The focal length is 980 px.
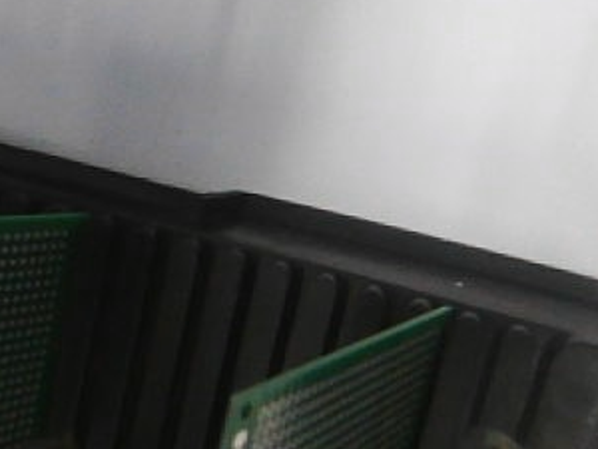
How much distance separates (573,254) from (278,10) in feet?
0.282

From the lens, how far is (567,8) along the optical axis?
0.222 m

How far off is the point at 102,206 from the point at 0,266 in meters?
0.027

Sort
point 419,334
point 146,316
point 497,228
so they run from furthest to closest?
1. point 497,228
2. point 146,316
3. point 419,334

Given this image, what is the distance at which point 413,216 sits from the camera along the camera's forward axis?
22.4cm

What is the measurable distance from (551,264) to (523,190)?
1.7cm

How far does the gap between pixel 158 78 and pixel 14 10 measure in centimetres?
3.9

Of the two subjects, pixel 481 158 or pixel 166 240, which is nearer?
pixel 166 240

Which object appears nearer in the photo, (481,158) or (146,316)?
(146,316)

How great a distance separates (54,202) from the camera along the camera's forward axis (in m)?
0.201

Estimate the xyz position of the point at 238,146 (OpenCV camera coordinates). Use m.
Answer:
(-0.014, -0.018, 0.230)

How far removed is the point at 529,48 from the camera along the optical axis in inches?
8.76

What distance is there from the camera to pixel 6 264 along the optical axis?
0.603ft

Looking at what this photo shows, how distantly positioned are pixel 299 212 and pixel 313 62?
3.5 centimetres

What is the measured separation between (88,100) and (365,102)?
0.066 metres

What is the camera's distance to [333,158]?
22.7 cm

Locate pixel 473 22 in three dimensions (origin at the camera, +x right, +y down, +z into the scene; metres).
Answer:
(0.039, -0.044, 0.224)

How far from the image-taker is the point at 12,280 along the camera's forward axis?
0.609 ft

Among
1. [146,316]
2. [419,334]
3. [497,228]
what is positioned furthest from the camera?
[497,228]

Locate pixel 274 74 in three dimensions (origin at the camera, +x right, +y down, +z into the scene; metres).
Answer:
(-0.006, -0.034, 0.229)

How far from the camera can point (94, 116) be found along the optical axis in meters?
0.234

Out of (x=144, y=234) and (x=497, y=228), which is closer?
(x=144, y=234)

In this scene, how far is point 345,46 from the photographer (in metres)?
0.227
